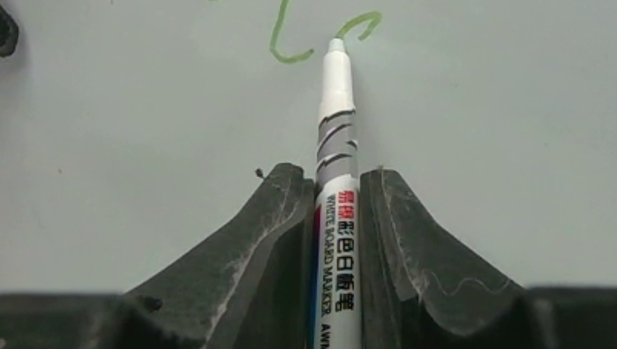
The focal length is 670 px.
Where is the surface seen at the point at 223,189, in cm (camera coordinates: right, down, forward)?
(-2.9, 0.5, 23.7)

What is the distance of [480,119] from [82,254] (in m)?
0.183

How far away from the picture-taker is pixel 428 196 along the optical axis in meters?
0.197

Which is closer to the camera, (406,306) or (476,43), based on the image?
(406,306)

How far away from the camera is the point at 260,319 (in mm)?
69

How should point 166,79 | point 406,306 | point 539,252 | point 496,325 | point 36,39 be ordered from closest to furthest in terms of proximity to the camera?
point 496,325, point 406,306, point 539,252, point 166,79, point 36,39

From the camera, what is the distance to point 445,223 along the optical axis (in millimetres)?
198

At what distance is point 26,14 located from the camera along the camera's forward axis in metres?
0.255

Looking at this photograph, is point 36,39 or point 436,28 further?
point 36,39

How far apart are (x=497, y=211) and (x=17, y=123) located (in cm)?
19.7

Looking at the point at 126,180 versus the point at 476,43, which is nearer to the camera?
the point at 476,43

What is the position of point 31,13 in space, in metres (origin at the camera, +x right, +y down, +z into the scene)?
(-0.104, -0.061, 0.253)

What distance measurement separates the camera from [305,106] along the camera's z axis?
20.8cm

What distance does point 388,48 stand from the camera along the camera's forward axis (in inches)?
7.38

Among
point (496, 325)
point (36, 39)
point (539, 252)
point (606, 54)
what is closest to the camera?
point (496, 325)

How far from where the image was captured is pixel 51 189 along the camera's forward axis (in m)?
0.283

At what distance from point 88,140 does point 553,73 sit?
0.175 meters

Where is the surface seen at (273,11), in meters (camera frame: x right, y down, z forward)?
(-0.011, -0.050, 0.202)

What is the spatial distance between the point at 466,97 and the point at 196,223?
0.377 ft

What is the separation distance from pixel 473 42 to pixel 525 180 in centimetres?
4.1

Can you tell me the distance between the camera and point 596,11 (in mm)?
157

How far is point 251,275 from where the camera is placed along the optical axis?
85 millimetres

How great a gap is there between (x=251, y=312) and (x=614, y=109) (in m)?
0.127
